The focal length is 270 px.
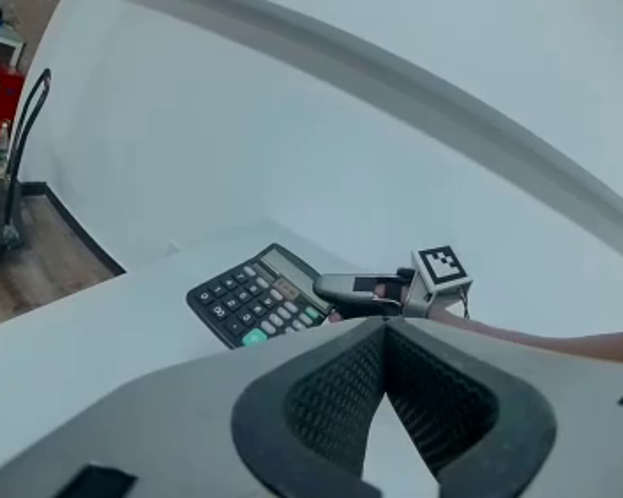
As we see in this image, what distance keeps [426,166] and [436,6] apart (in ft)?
1.665

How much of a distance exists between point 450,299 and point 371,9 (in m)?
0.804

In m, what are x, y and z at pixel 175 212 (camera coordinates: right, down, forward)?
(-0.575, -0.134, 1.106)

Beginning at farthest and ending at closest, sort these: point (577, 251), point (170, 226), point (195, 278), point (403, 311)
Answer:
point (170, 226) > point (577, 251) > point (195, 278) > point (403, 311)

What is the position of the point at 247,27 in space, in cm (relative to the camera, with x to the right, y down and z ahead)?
(-29.2, -82.8, 82.4)

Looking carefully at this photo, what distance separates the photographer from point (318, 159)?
872 millimetres

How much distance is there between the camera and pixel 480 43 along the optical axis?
49.8 cm

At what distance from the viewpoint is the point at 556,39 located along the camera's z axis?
0.409 metres

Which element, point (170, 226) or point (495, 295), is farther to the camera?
point (170, 226)

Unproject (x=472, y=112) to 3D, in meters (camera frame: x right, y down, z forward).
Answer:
(0.489, -0.416, 0.649)

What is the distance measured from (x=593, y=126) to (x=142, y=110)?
172.3cm

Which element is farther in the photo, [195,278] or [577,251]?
[577,251]

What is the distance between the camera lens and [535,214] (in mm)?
683

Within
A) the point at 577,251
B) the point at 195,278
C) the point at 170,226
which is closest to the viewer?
the point at 195,278

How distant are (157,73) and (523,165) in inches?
59.06

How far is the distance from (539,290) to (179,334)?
104.7cm

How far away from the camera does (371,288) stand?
1.052 ft

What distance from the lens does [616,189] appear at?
0.474 m

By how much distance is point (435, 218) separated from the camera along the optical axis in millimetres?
799

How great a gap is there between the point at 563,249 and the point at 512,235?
0.217 meters

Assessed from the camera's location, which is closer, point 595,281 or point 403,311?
point 403,311

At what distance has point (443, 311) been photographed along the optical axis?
309mm

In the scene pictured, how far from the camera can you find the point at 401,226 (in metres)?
0.843
